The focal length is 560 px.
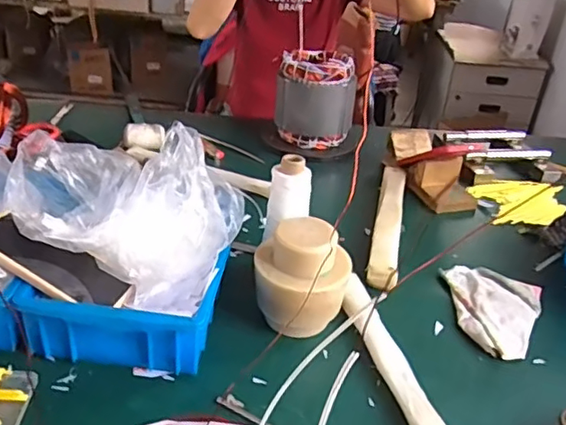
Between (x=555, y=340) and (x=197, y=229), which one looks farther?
(x=555, y=340)

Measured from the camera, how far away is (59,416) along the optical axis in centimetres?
55.8

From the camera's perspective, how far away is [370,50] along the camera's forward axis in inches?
68.83

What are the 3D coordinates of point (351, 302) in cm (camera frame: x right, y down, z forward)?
(8.6, 11.3, 71.1)

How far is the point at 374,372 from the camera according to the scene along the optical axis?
2.108 feet

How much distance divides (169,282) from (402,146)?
2.023 feet

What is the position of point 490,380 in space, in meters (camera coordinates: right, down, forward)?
(0.237, 0.192, 0.647)

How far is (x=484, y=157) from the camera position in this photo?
1125 millimetres

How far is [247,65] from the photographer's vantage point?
1.499 m

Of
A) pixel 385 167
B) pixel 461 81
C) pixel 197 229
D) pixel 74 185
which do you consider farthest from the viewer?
pixel 461 81

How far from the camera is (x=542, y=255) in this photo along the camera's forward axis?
0.886 metres

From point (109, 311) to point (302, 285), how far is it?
0.208 metres

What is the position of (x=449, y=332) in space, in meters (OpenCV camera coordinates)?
(0.209, 0.150, 0.710)

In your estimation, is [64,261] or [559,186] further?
[559,186]

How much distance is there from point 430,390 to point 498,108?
7.753 ft

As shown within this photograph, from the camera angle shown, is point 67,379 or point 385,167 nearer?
point 67,379

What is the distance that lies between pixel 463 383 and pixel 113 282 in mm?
415

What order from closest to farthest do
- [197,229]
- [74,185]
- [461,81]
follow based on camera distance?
[197,229] < [74,185] < [461,81]

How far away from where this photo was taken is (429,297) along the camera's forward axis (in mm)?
765

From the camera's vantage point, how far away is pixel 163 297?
620mm

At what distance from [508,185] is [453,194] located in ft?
0.444

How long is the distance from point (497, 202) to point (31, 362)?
31.22 inches

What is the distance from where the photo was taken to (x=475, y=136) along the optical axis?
1.214 metres
